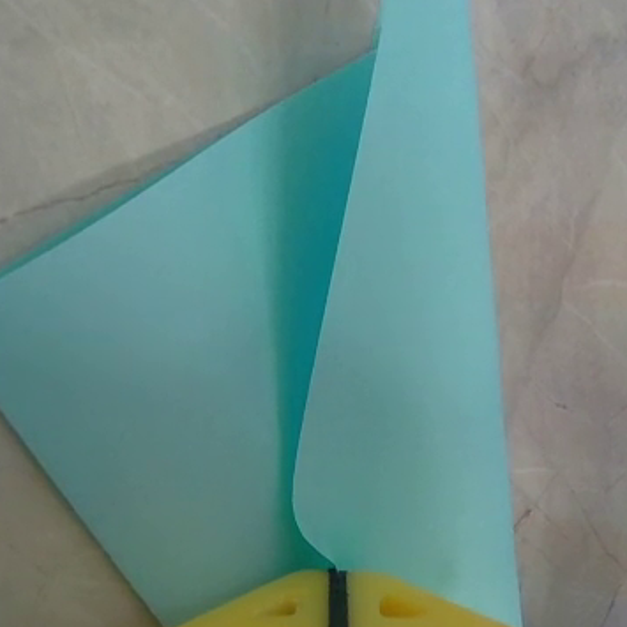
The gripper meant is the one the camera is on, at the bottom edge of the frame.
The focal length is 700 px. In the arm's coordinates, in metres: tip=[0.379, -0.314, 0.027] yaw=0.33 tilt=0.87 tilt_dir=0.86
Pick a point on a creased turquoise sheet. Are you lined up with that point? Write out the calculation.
Creased turquoise sheet: at (244, 364)
Spot straight below the gripper: (309, 598)
Gap right in the image ≈ -0.014 m
Gap up in the image ≈ 0.033 m
Image right, in the arm's axes = (cos(yaw), sin(yaw)) = (cos(0.33), sin(0.33)) = (0.946, 0.324)
Image up, in the arm's axes = (-sin(yaw), cos(yaw)) = (-0.324, 0.946)
Move = gap right × image right + gap up × image up = -0.014 × (0.946, 0.324) + 0.033 × (-0.324, 0.946) = (-0.024, 0.027) m
New position = tip + move = (0.379, -0.314) + (-0.024, 0.027) = (0.355, -0.287) m
Distance to move = √((-0.024)² + 0.027²) = 0.036 m
Lined up (within 0.02 m)? 0.036 ≥ 0.02, so no
